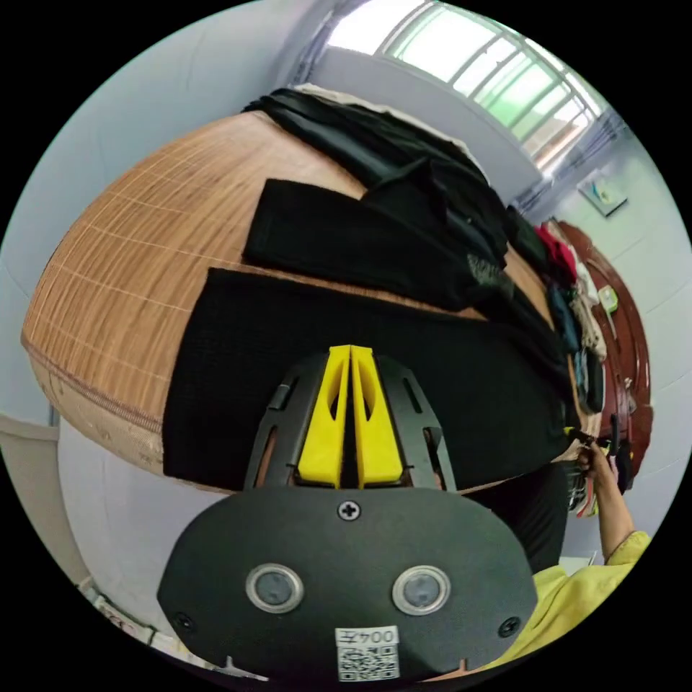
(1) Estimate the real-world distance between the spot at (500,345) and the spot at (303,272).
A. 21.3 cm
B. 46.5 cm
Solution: B. 46.5 cm
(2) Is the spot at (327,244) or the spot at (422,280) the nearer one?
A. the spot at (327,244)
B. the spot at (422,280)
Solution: A. the spot at (327,244)
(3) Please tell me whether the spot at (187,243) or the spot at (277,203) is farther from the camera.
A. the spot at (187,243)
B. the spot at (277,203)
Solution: B. the spot at (277,203)
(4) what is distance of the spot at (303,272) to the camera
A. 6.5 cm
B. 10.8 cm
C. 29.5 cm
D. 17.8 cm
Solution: C. 29.5 cm
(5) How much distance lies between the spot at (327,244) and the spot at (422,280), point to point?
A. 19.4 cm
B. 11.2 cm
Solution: A. 19.4 cm
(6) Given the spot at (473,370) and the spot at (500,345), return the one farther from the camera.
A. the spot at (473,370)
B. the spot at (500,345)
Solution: B. the spot at (500,345)
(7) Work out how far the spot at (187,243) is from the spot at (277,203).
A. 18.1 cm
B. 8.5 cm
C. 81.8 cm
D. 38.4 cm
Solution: A. 18.1 cm
